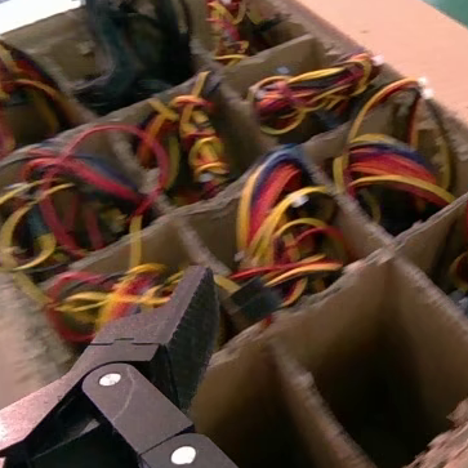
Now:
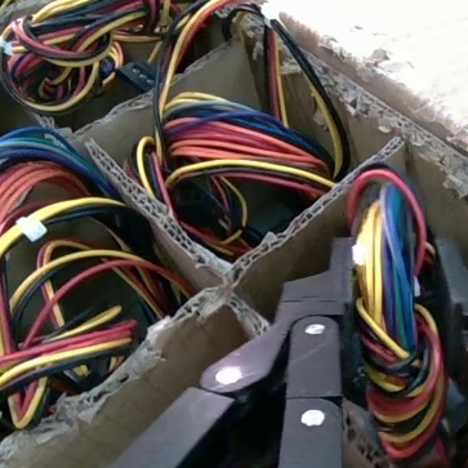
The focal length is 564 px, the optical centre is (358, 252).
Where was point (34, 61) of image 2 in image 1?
[281, 105]
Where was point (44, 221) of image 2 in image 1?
[301, 197]
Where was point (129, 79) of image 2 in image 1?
[319, 118]
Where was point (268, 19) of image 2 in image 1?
[425, 98]
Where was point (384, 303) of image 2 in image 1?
out of view
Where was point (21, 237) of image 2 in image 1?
[291, 204]
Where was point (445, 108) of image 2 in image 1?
out of view
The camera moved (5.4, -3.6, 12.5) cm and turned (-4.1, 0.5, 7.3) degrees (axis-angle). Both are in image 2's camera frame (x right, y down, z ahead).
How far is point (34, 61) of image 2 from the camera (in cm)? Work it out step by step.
Match in image 1: (281, 105)
Lens distortion: small
Corrected for the turn = (281, 105) rotated by (4.1, -0.5, -7.3) degrees = (253, 73)
Disparity in x = 253 - 34 = 219 px
Pixels from centre = 253 - 358 = -105 px
Depth = (focal length × move right - pixels from centre × move ahead) / disparity = (564 × 5.4 - (-105) × 12.5) / 219 = (3045.6 - (-1312.5)) / 219 = 4358.1 / 219 = 19.9 cm
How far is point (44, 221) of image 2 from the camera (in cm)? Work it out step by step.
Match in image 1: (301, 197)
Lens distortion: small
Corrected for the turn = (301, 197) rotated by (4.1, -0.5, -7.3) degrees = (286, 164)
Disparity in x = 286 - 44 = 242 px
Pixels from centre = 286 - 358 = -72 px
Depth = (focal length × move right - pixels from centre × move ahead) / disparity = (564 × 5.4 - (-72) × 12.5) / 242 = (3045.6 - (-900)) / 242 = 3945.6 / 242 = 16.3 cm
